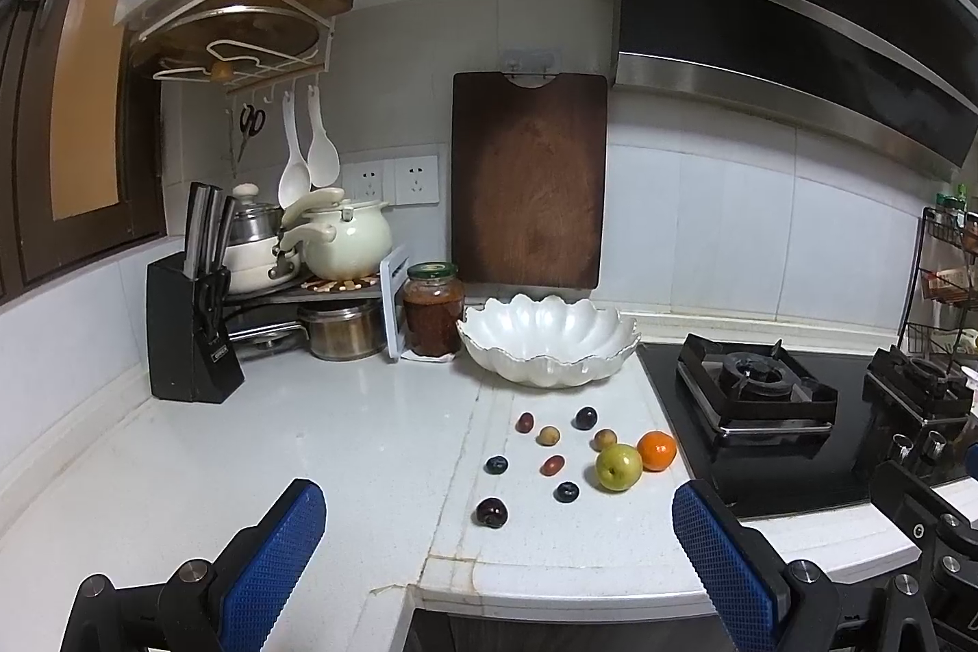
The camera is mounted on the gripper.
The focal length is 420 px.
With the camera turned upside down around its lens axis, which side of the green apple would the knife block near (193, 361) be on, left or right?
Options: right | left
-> right
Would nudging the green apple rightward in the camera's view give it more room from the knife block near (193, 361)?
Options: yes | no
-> yes
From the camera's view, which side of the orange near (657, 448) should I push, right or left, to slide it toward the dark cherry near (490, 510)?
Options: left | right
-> right
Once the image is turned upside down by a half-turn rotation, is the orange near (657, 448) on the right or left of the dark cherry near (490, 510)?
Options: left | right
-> left
